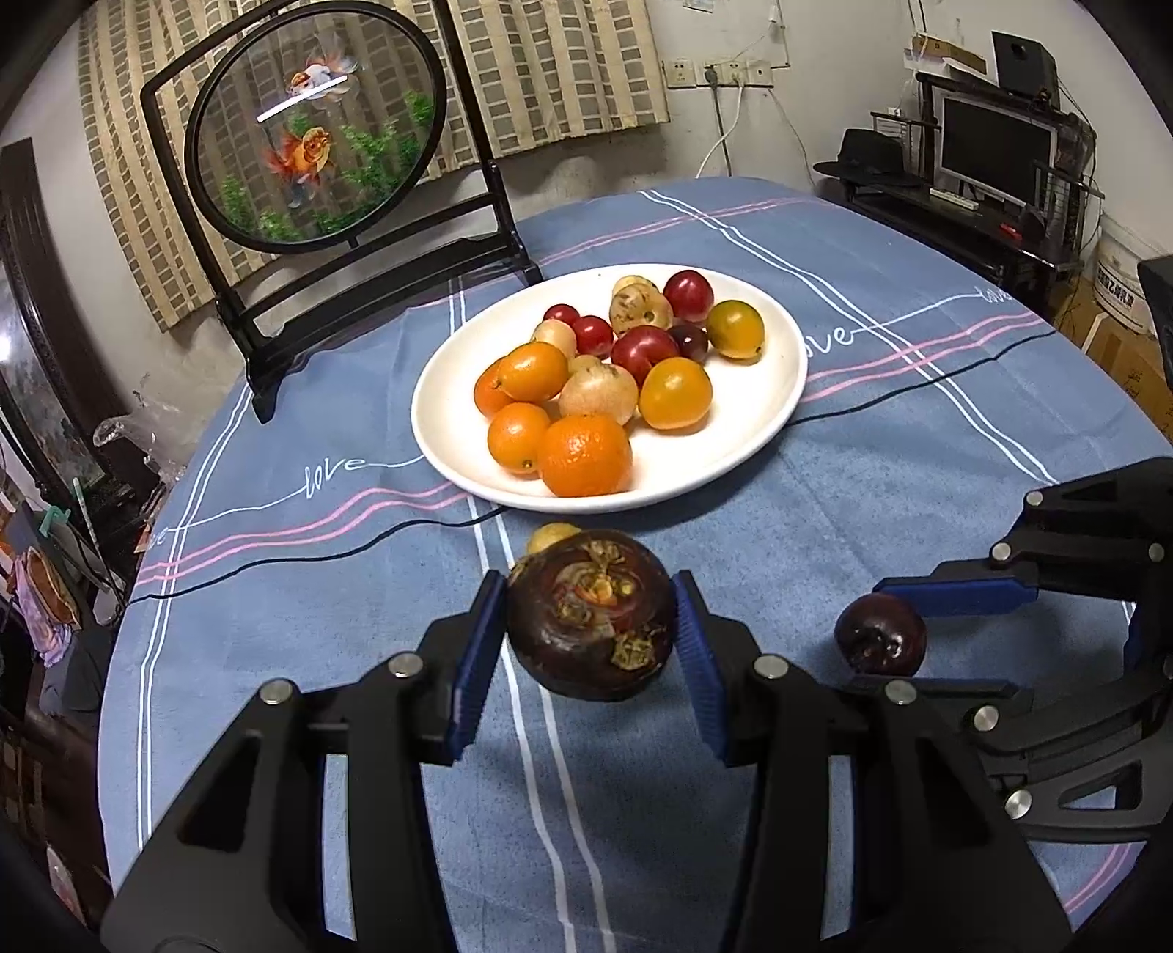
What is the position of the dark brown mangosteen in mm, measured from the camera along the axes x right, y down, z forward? (1, 35, 100)
